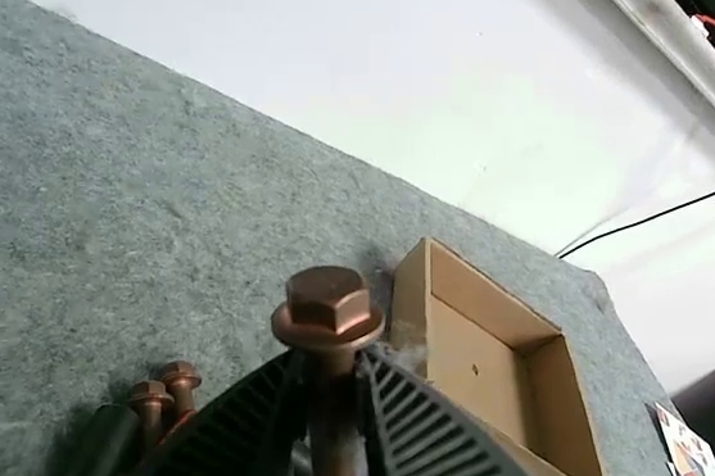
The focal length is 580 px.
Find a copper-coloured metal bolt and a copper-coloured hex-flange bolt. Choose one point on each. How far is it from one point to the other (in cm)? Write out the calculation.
Copper-coloured metal bolt: pixel (179, 376), depth ≈ 22.9 cm
Copper-coloured hex-flange bolt: pixel (327, 318), depth ≈ 10.5 cm
Offset across the image ≈ 7.1 cm
Depth offset = 22.9 − 10.5 = 12.4 cm
Distance = √(offset across the image² + depth offset²) = √(7.1² + 12.4²) = 14.3 cm
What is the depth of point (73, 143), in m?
0.283
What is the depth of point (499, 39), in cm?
49.5
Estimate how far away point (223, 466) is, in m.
0.091
